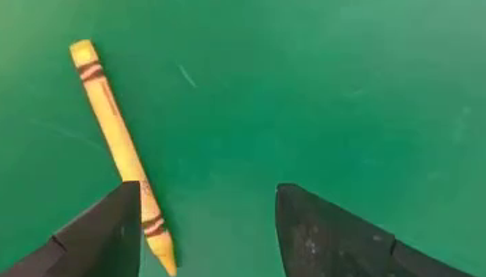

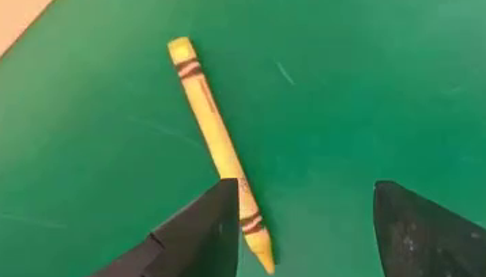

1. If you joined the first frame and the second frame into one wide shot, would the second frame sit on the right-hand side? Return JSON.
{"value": "no"}
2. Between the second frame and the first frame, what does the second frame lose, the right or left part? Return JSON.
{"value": "right"}
